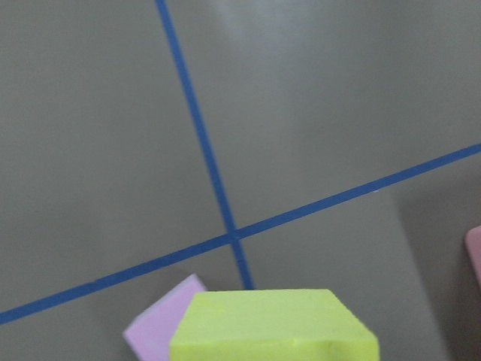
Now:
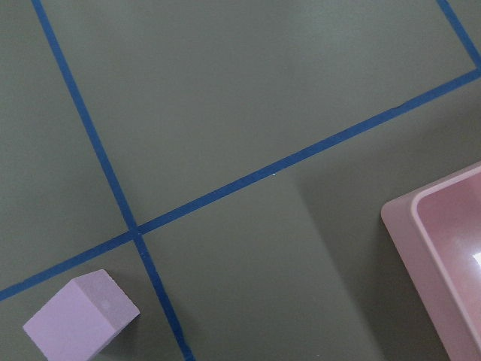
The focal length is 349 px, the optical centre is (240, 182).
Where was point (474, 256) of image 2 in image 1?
out of view
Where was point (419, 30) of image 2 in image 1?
out of view
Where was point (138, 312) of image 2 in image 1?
hidden
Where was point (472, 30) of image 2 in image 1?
out of view
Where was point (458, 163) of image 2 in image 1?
out of view
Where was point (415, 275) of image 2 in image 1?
out of view
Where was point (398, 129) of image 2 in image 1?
out of view
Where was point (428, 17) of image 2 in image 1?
out of view
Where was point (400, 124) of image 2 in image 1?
out of view
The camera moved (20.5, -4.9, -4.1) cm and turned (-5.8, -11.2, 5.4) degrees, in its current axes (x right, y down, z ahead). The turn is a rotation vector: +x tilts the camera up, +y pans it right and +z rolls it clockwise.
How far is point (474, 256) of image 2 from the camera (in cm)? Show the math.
Same point in image 1: out of view, so can't triangulate
Depth by eye ≈ 34.1 cm
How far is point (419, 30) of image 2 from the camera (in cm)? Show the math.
Same point in image 1: out of view, so can't triangulate
Depth by eye ≈ 36.5 cm
